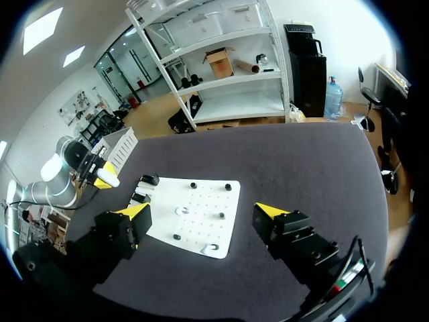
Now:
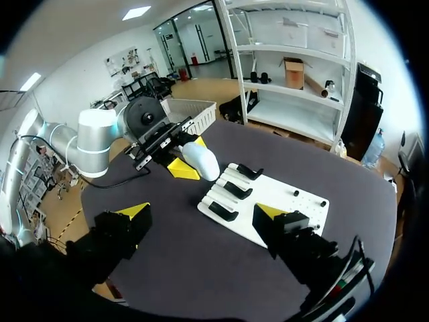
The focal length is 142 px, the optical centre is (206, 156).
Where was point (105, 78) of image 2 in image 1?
[63, 128]
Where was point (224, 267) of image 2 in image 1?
[146, 268]
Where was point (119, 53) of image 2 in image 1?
[69, 100]
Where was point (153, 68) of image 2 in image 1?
[104, 105]
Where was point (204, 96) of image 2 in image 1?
[155, 116]
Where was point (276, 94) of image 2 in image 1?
[214, 89]
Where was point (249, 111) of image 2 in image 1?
[194, 116]
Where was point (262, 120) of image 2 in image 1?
[209, 119]
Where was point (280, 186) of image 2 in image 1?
[179, 183]
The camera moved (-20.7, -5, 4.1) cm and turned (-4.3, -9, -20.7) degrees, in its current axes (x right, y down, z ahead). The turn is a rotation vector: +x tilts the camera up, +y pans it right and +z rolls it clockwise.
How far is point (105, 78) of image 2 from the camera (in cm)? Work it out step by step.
Match in image 1: (63, 128)
Lens distortion: too large to triangulate
Depth ~ 279.7 cm
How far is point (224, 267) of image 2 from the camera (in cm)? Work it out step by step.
Match in image 1: (146, 268)
Lens distortion: too large to triangulate
Depth ~ 21.7 cm
